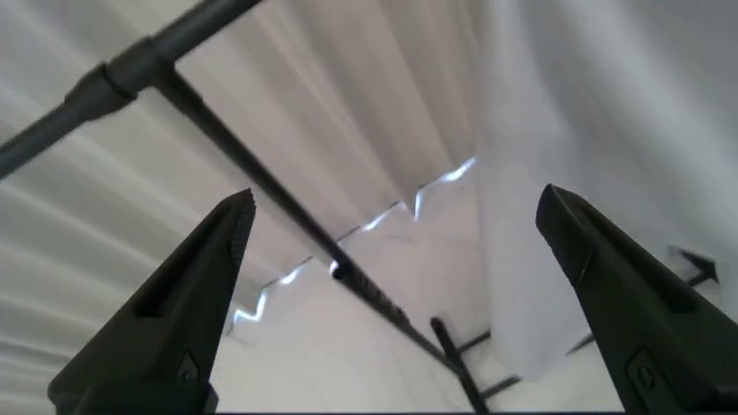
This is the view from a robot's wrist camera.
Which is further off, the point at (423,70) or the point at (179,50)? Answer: The point at (423,70)
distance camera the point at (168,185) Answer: 112.0cm
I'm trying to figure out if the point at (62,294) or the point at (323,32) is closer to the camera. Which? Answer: The point at (323,32)
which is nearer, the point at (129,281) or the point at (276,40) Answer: The point at (276,40)
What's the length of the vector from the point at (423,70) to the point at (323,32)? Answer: 34.1cm
